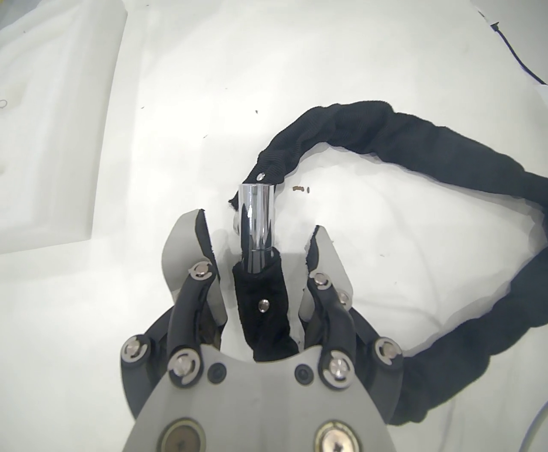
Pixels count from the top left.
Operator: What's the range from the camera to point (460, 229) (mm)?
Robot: 121
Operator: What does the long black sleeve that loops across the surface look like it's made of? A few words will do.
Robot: Black fabric
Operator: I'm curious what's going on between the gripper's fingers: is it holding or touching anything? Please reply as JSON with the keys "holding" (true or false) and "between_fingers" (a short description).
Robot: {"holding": false, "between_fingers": "one end of a black fabric-covered loop with a shiny metal cylinder, not gripped by the open fingers"}
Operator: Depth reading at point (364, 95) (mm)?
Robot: 153
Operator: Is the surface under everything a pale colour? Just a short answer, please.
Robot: Yes, it's white.
